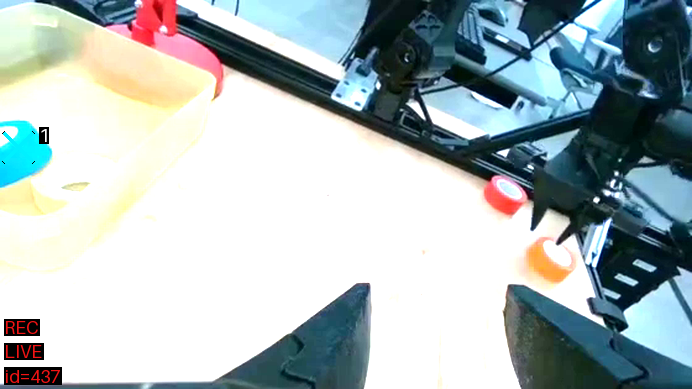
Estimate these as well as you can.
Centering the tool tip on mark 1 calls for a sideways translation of 30 centimeters to the left.
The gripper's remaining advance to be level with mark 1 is 21 centimeters.
